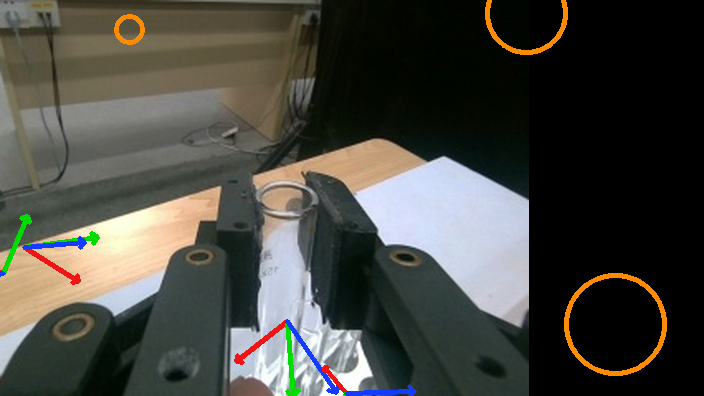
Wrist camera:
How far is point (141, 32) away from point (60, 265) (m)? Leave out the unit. 1.21
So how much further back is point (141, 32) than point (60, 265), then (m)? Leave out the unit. 0.98
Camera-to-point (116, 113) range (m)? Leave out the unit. 2.00
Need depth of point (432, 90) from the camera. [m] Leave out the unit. 1.17
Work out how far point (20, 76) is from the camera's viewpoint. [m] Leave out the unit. 1.12
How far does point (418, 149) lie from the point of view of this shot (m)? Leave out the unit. 1.25
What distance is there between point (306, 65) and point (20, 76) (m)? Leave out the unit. 1.20
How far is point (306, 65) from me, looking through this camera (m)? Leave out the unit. 1.74
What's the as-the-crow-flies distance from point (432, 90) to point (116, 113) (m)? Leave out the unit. 1.62
